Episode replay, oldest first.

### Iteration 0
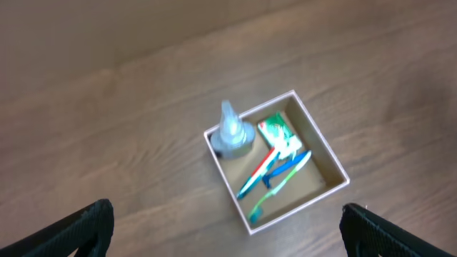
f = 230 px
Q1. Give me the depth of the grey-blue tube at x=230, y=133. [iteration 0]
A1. 0.361 m


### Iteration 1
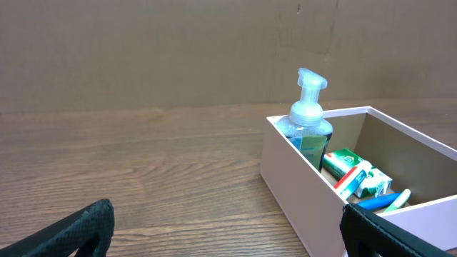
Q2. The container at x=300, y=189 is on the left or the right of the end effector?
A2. right

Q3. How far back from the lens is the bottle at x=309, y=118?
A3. 0.297 m

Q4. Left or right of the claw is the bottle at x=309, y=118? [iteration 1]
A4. right

